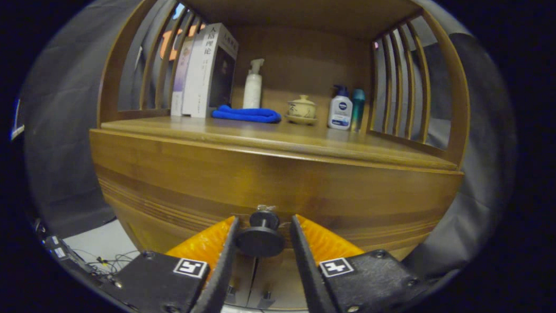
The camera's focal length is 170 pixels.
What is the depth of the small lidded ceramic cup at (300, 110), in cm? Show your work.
Actual size ≈ 7.1 cm
Edge pixels: (287, 110), (316, 110)
Size in the image = 316 − 287 = 29 px
Depth = focal length × actual size ÷ size in the image = 170 × 7.1 ÷ 29 = 41.6 cm
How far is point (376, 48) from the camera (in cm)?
33.9
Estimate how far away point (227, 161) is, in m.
0.134
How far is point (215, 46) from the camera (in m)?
0.293
